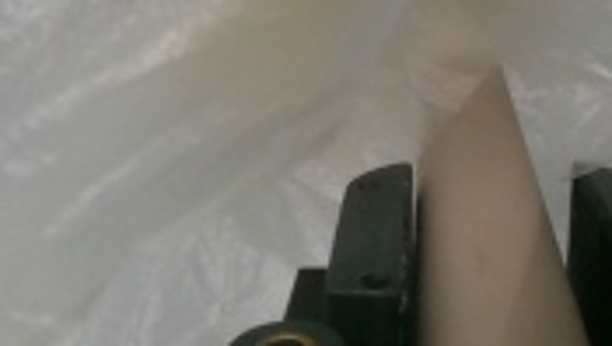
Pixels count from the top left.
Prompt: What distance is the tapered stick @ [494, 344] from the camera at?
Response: 0.073 metres.

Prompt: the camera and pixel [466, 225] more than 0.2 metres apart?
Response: No.

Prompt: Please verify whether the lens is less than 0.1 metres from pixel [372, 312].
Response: Yes.

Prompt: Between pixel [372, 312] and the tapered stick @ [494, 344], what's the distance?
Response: 0.013 metres.

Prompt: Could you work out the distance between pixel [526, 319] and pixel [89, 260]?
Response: 0.128 metres.

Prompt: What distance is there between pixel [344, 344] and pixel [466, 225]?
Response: 0.027 metres.

